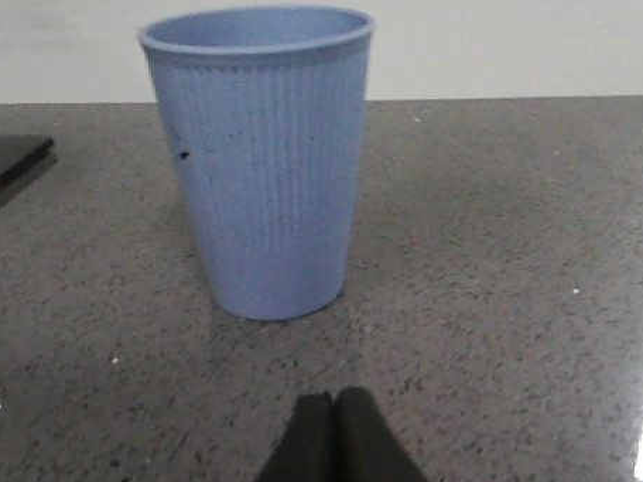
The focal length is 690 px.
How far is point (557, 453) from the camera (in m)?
0.208
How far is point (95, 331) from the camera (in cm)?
27.1
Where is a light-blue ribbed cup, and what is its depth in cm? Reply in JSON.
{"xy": [259, 85], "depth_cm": 21.4}
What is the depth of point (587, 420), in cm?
22.0
